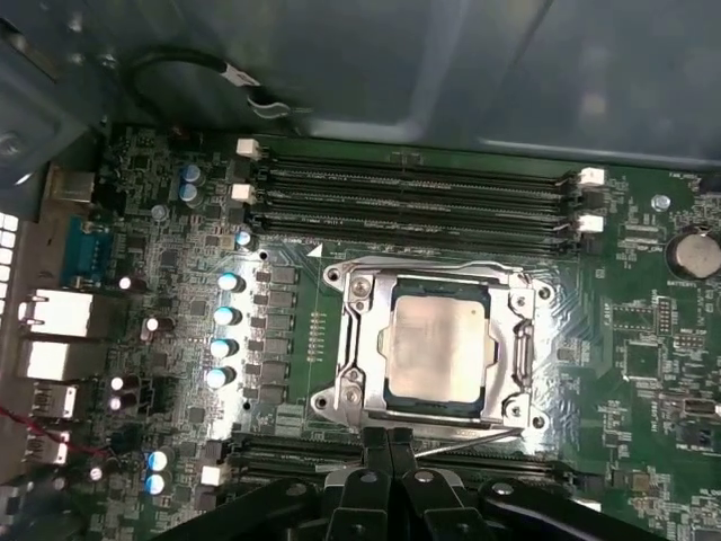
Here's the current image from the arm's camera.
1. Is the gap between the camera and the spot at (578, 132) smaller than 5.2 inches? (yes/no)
No
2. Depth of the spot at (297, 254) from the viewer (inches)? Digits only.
7.9
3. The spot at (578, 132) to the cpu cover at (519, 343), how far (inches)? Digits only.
3.6
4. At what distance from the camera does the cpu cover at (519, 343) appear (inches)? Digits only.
7.5
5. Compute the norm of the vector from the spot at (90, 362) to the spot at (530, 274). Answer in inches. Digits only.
7.5
